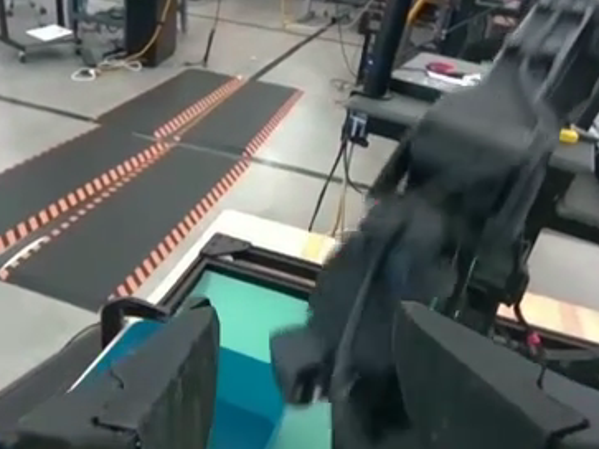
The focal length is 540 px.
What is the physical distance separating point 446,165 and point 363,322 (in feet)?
0.35

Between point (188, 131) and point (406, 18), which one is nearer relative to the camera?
point (406, 18)

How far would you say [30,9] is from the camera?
4.38 metres

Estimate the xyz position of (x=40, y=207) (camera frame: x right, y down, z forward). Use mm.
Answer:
(-1144, -76, 2275)

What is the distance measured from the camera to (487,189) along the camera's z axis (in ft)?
1.00

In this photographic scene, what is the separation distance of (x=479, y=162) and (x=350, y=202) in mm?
2421

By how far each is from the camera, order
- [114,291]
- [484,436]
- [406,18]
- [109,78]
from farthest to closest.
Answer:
[109,78], [114,291], [406,18], [484,436]

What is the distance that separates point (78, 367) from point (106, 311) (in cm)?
44.5

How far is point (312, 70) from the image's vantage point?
181.53 inches

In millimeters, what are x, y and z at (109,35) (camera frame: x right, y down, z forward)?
(-1541, -1530, 4225)

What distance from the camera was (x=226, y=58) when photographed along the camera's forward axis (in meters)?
4.52

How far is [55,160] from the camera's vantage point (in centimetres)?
264.0

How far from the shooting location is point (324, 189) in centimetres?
281.1

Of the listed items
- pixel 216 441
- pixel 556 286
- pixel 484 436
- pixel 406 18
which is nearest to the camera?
pixel 484 436

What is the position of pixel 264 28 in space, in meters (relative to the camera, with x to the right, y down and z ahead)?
(-0.357, -1.955, 5.347)

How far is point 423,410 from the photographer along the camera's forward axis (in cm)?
9.3

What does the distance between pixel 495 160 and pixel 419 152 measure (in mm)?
43

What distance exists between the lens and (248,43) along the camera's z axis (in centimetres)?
494.7

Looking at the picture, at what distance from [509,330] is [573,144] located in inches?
18.48

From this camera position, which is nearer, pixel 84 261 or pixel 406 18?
pixel 406 18

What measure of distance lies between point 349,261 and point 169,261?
1904 mm

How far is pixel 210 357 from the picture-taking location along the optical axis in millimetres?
91

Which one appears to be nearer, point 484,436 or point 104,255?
point 484,436
